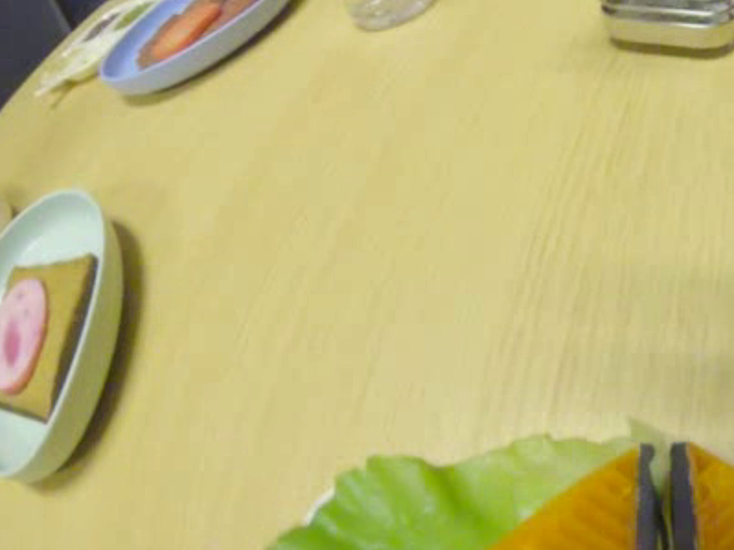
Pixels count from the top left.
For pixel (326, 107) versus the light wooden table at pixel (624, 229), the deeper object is pixel (326, 107).
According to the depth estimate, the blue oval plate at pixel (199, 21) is 0.468 meters from the camera.
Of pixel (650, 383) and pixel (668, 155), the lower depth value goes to pixel (650, 383).
